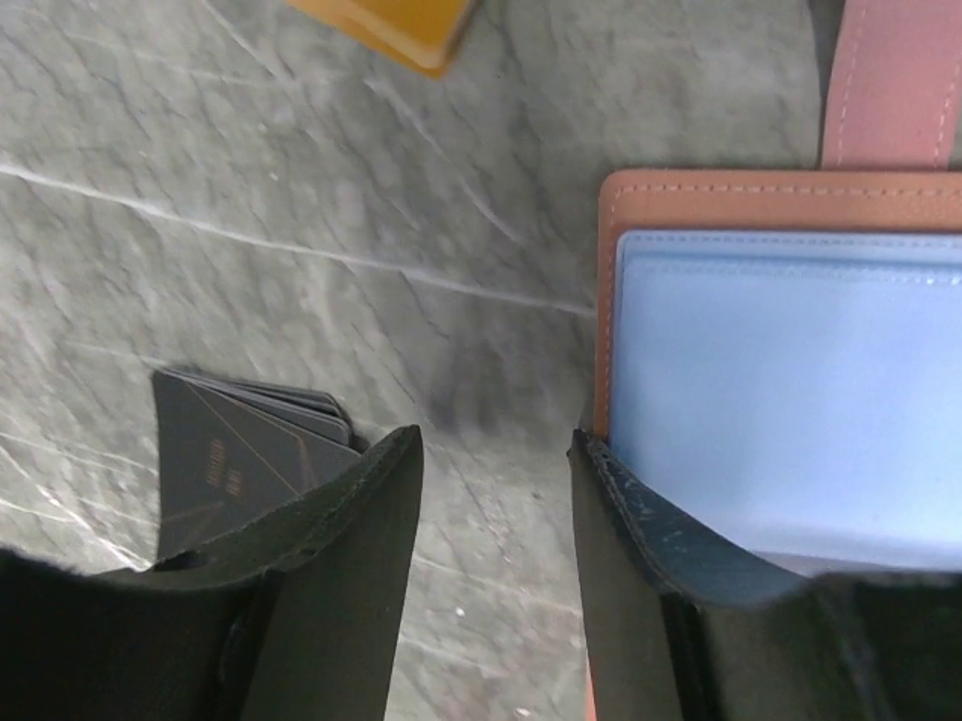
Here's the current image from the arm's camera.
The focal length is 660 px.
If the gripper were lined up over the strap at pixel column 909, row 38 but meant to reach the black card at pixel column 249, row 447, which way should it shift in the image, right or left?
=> left
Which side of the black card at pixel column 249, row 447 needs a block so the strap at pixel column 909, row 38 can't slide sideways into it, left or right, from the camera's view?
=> right
